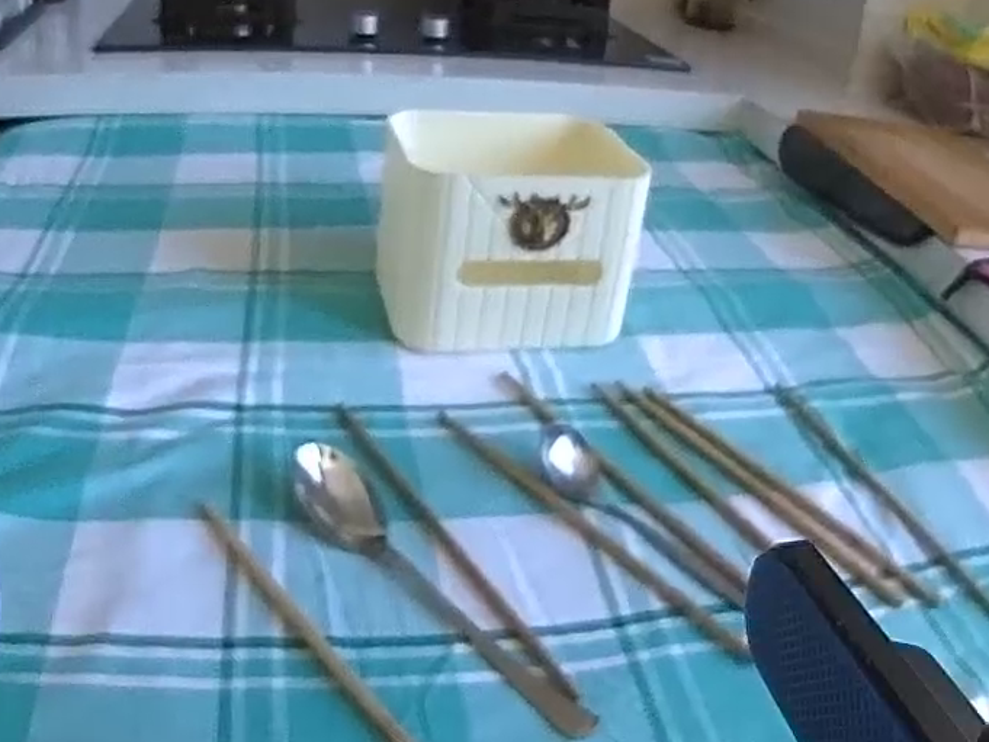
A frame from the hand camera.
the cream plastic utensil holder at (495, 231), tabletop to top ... 0.120 meters
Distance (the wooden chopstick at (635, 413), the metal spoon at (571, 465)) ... 0.093 meters
